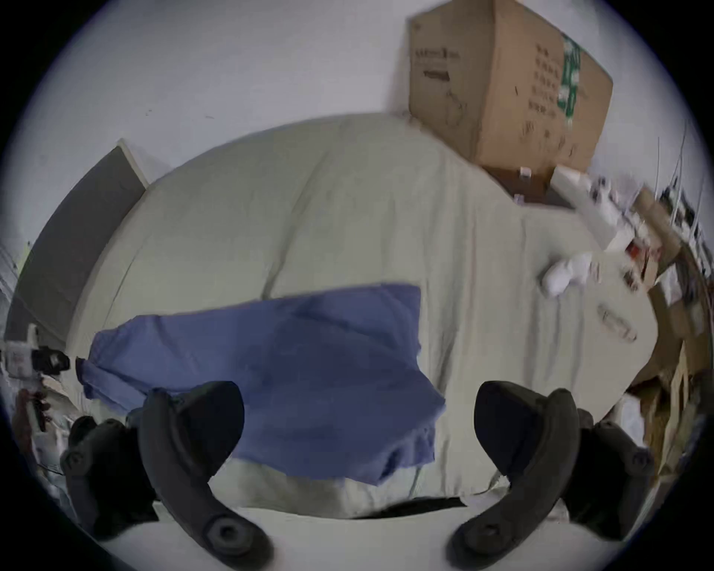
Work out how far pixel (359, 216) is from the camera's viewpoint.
I'd estimate 0.326 metres.
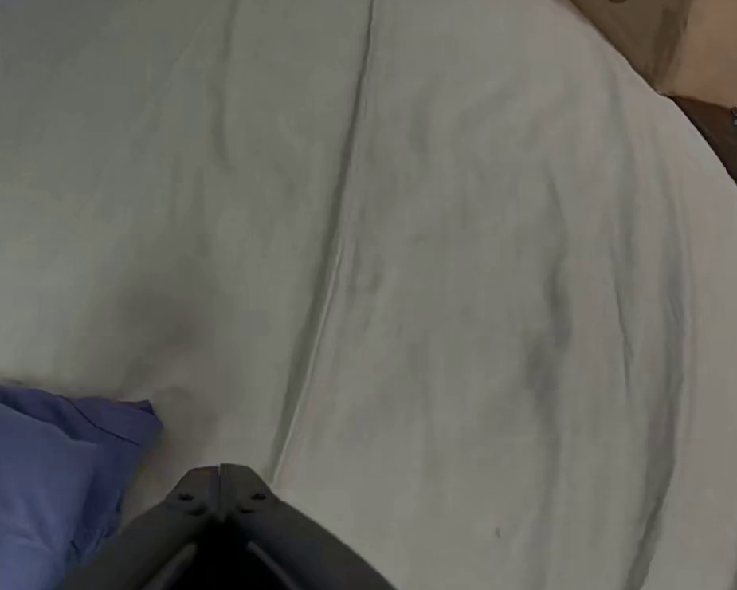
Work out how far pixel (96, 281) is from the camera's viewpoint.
I'd estimate 0.276 metres.
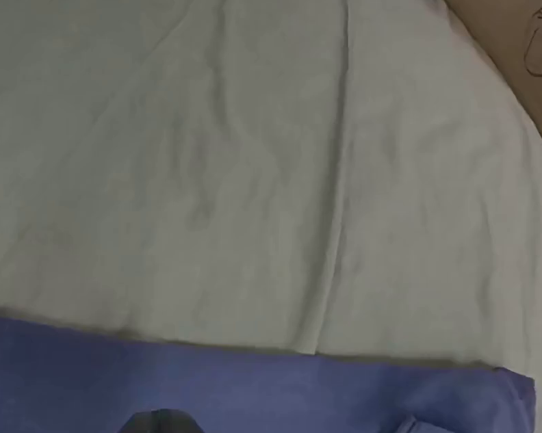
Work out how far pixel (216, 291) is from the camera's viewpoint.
I'd estimate 0.247 metres.
